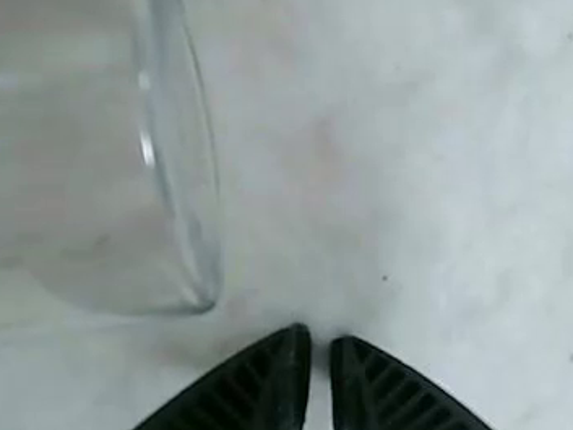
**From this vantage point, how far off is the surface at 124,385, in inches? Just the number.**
5.9

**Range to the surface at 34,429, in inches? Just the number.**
5.9

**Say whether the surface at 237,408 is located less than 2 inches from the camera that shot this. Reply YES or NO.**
NO.

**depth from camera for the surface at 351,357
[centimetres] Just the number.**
12.9

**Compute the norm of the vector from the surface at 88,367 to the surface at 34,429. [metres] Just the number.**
0.017

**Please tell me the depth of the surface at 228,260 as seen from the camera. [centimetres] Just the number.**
14.3

